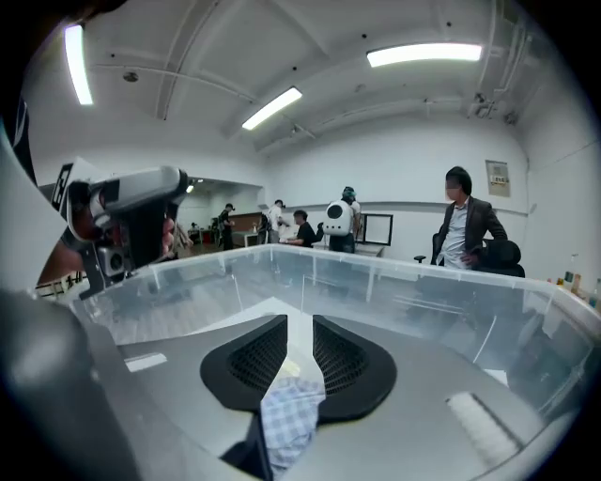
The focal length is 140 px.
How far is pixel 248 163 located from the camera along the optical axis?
3328 millimetres

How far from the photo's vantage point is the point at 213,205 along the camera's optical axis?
265.95 inches

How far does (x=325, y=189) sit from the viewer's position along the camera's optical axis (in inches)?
112.70

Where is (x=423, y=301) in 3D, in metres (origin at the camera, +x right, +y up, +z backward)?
(0.206, -0.096, -0.181)

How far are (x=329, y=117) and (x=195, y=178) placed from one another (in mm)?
2967

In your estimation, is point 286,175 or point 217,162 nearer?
point 217,162

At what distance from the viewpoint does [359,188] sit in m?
2.424

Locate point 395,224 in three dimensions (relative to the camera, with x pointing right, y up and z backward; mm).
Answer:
(1659, 315, -2170)

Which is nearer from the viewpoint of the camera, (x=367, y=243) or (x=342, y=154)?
(x=367, y=243)

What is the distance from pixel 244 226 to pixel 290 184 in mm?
2624

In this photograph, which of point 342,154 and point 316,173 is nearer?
point 342,154

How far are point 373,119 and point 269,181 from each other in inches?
117.17

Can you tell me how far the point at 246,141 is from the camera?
3158 mm

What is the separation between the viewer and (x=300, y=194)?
130.21 inches

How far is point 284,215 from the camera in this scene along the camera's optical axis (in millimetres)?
3819

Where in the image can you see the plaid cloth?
[287, 413]

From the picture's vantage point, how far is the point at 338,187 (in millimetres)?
2668

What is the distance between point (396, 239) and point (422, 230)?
451mm
